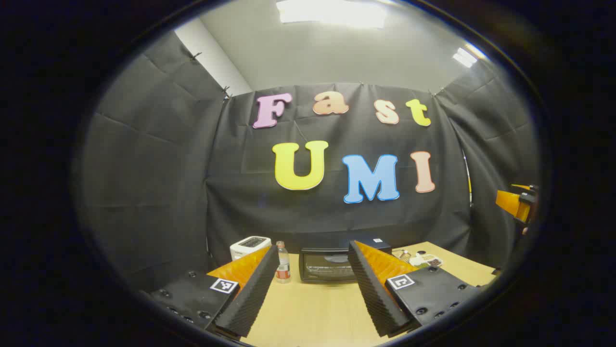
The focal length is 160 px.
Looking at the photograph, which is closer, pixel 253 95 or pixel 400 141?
pixel 400 141

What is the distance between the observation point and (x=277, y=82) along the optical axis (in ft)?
6.170

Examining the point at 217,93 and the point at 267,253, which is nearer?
the point at 267,253

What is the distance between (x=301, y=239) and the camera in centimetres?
87.2

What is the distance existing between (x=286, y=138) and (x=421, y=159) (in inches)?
38.38

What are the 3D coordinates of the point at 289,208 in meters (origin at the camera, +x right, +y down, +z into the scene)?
(-0.112, 0.214, 0.902)

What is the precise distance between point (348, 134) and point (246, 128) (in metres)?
0.725

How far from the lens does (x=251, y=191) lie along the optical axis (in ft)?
3.031

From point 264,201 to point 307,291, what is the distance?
638 millimetres

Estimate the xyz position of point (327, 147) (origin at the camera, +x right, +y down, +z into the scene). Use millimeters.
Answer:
(121, -212, 958)

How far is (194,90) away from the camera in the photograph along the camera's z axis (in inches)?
29.61

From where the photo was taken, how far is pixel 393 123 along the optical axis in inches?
37.96

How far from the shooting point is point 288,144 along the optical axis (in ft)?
3.157

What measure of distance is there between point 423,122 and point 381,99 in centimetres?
41.9

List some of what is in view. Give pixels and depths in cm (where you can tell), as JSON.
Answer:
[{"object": "white toaster", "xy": [249, 246], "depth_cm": 58.8}, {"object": "red label", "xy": [284, 274], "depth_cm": 51.5}, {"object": "black electric oven", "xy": [327, 264], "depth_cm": 51.0}, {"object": "wooden table", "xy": [308, 308]}]

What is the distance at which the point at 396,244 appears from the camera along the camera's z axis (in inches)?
31.73

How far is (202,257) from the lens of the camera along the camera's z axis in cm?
70.5

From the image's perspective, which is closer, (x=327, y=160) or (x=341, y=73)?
(x=327, y=160)
